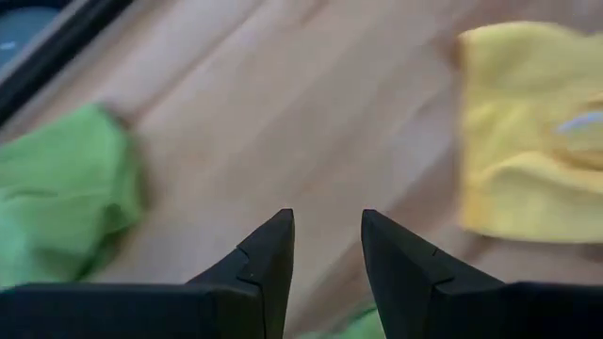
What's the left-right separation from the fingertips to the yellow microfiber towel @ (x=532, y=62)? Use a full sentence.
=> To be in line with the yellow microfiber towel @ (x=532, y=62), the fingertips should slide 18.7 cm to the right.
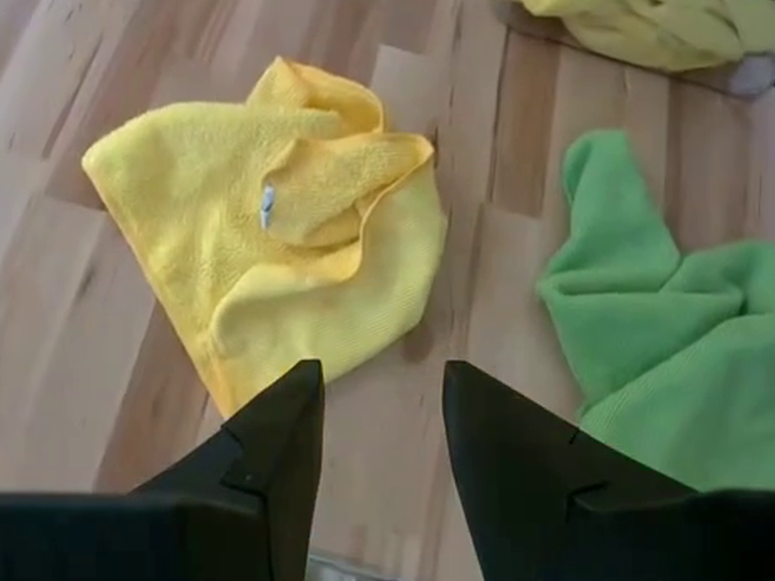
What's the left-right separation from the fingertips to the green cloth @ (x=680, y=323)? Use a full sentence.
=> To be in line with the green cloth @ (x=680, y=323), the fingertips should slide 18.4 cm to the right.
